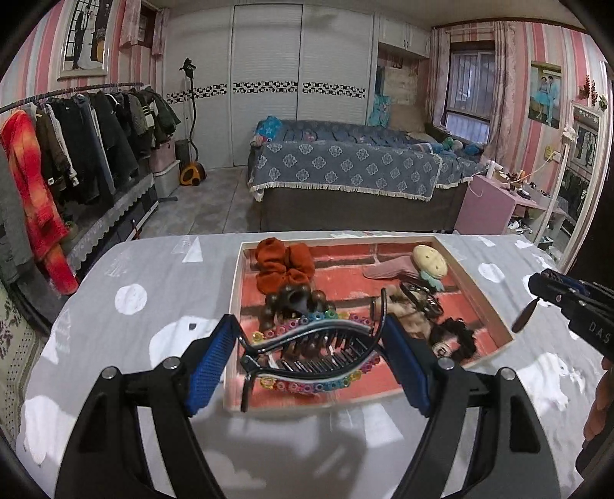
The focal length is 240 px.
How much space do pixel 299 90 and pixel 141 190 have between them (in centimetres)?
241.1

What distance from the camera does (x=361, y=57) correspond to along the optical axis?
8.091 feet

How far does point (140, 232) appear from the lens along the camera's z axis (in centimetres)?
178.7

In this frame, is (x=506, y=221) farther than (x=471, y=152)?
No

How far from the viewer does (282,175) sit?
1399 mm

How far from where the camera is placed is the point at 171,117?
180.5 centimetres

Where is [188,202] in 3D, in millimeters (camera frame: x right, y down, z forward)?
(-1294, -534, 2308)

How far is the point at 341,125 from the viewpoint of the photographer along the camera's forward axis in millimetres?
2888

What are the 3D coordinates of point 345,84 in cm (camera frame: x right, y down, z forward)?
(54.5, -238.8, 273.1)

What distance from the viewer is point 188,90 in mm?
2421

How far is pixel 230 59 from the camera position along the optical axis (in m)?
2.284

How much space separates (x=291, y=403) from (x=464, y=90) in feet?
12.739

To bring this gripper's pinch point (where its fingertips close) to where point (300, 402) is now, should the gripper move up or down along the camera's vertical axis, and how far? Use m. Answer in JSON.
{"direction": "down", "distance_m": 0.109}

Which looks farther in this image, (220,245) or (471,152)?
(471,152)

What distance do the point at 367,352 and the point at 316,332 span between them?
2.6 cm

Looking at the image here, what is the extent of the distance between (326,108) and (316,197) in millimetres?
2211

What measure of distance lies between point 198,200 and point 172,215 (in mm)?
376

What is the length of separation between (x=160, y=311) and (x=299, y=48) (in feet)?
11.548

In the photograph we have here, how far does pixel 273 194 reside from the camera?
4.814ft

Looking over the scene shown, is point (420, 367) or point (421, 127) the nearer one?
point (420, 367)

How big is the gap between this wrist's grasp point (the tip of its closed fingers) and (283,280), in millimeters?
169

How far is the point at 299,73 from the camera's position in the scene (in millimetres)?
2574

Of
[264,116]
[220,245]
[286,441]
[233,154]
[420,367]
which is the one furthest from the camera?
[233,154]

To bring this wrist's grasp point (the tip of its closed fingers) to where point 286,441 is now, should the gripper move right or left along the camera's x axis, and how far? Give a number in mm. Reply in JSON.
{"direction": "left", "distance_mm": 19}

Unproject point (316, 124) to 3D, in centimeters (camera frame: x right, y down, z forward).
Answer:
(12.0, -170.5, 284.4)

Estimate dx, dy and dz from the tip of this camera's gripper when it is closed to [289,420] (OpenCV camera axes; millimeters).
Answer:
(-17, 120, 47)

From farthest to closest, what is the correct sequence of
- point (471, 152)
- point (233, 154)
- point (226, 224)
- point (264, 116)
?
point (233, 154)
point (264, 116)
point (471, 152)
point (226, 224)
